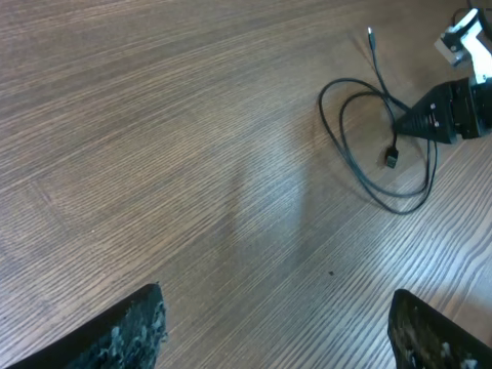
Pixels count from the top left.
**Question:** my fingertips and the small plug at (391,152), less than 80 centimeters apart?
**Answer:** yes

